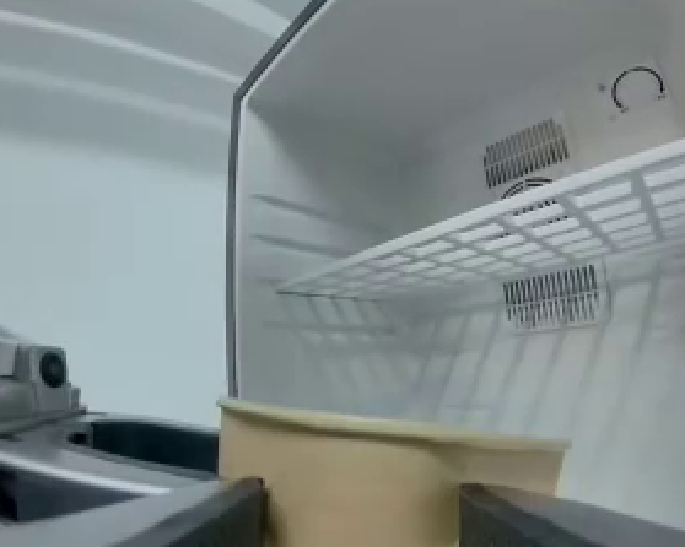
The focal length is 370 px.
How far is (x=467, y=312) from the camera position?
37.6cm

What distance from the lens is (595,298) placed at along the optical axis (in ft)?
0.909

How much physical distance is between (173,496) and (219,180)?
0.949 meters

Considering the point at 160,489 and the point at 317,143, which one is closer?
the point at 160,489

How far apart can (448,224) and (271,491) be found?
6.29 inches

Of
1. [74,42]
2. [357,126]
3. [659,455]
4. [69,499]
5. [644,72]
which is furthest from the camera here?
[74,42]

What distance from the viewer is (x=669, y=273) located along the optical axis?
0.760 ft

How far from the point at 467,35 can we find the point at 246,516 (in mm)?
361

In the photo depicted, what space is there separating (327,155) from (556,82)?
251 millimetres

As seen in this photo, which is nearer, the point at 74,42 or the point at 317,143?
the point at 317,143

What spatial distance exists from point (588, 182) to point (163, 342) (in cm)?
81.0

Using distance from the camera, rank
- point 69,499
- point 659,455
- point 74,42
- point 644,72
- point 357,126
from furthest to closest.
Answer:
point 74,42, point 357,126, point 644,72, point 659,455, point 69,499

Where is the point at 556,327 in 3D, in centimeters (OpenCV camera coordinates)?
(19.2, 4.6, 30.1)

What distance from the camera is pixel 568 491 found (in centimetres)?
26.0

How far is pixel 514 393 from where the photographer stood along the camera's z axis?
0.321 meters

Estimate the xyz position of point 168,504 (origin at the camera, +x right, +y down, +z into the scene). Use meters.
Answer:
(-0.046, 0.058, 0.081)

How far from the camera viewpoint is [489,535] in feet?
0.267

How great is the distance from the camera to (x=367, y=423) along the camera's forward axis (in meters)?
0.100

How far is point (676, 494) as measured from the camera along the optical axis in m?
0.193

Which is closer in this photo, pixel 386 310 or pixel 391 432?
pixel 391 432

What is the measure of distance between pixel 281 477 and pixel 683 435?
30.2 cm

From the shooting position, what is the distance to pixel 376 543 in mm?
94

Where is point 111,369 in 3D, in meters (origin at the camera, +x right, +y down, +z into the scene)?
(-0.473, 0.186, 0.679)
